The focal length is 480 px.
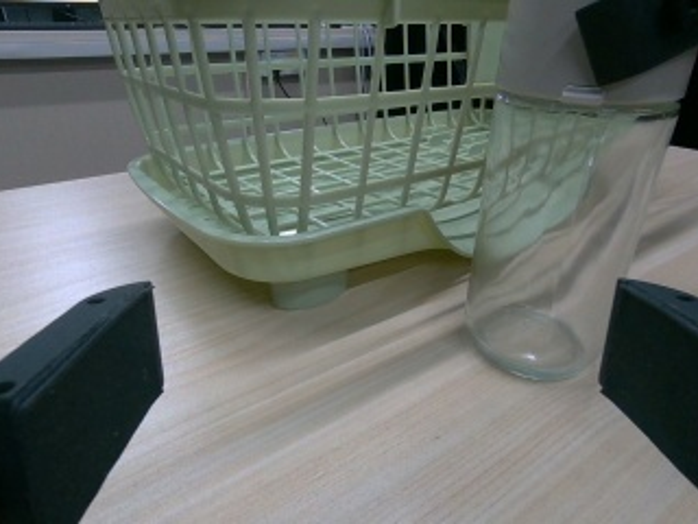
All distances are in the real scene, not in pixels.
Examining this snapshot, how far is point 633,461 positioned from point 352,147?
1.159 ft

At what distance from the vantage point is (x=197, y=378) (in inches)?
7.97

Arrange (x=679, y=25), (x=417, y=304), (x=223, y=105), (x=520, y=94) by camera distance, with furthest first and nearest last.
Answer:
(x=417, y=304)
(x=223, y=105)
(x=520, y=94)
(x=679, y=25)

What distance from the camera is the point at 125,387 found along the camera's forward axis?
7.8 centimetres

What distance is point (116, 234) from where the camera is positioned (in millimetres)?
339

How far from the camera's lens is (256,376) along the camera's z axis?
8.06 inches

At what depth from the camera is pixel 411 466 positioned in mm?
164

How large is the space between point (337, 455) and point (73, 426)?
0.117m

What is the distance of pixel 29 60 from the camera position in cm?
123.5

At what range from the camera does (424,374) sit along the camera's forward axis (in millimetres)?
207

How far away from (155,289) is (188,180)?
6.6cm

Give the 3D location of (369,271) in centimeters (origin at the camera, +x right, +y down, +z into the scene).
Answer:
(1.3, 0.6, 29.2)

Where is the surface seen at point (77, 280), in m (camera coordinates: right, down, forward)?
(-0.162, 0.011, 0.279)

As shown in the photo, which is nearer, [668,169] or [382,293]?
[382,293]

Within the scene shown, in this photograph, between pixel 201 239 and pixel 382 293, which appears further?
pixel 382 293

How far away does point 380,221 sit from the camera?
0.779 ft

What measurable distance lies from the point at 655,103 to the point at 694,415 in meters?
0.126
